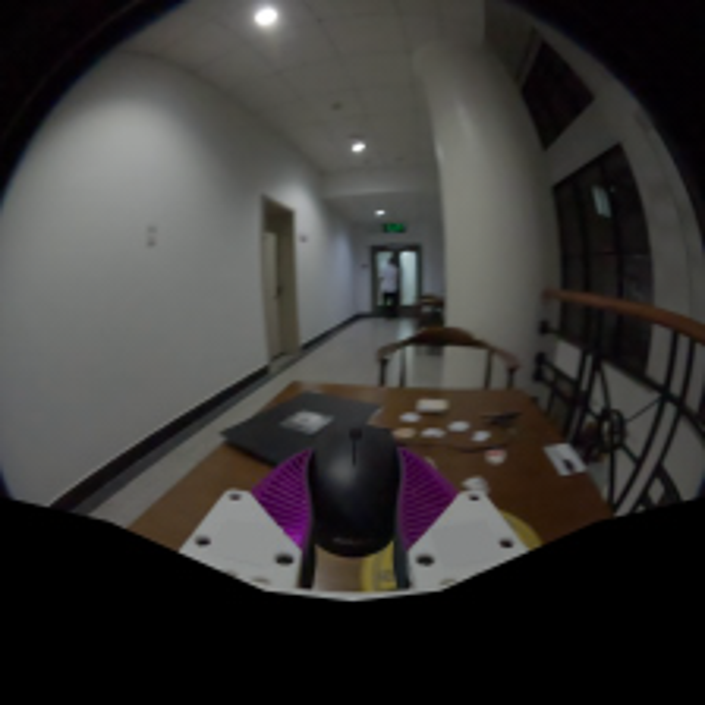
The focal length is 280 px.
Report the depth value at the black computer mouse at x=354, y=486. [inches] 4.4
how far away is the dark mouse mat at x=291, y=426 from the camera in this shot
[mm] 552
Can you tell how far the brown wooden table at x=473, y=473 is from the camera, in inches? 15.5
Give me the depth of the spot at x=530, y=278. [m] 1.273
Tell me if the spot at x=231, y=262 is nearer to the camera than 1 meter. no
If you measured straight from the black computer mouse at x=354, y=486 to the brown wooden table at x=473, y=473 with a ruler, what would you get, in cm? 37.5
